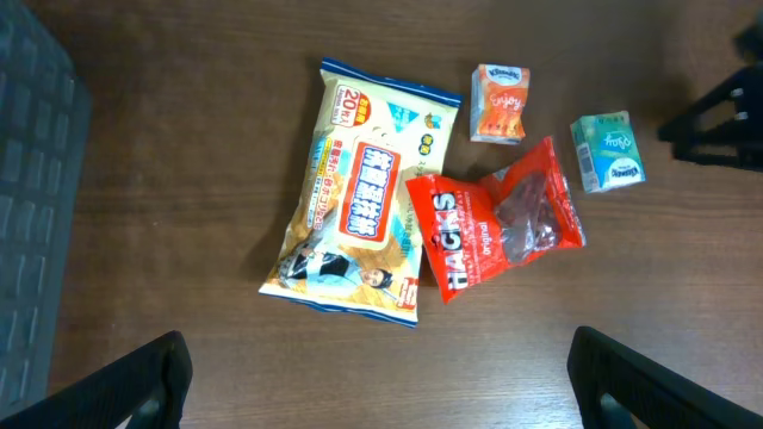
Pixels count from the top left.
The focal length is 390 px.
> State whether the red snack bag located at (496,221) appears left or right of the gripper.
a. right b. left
a
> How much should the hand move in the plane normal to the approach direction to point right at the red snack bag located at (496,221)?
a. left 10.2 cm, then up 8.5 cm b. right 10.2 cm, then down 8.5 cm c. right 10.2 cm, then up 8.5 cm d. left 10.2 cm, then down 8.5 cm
b
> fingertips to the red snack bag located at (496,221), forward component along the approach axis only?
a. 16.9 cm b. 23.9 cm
b
